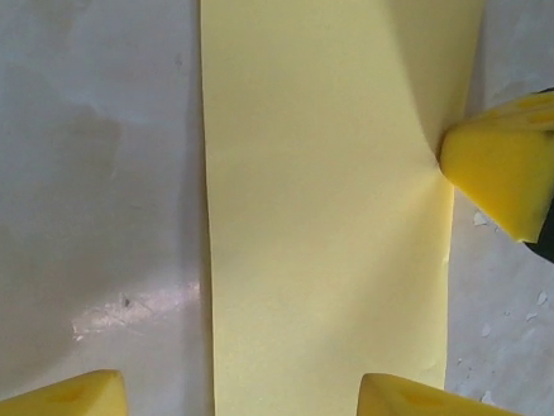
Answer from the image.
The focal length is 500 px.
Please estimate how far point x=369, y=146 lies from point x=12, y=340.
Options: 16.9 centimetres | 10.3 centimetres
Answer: 10.3 centimetres
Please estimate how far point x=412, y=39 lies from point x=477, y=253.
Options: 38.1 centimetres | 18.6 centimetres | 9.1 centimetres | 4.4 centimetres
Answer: 9.1 centimetres
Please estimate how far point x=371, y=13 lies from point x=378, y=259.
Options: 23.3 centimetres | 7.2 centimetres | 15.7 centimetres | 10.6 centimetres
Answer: 7.2 centimetres
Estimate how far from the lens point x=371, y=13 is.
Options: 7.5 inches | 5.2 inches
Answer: 5.2 inches
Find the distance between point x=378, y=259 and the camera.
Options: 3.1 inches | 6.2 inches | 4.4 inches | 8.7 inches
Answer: 6.2 inches
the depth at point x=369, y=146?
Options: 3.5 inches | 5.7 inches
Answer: 5.7 inches
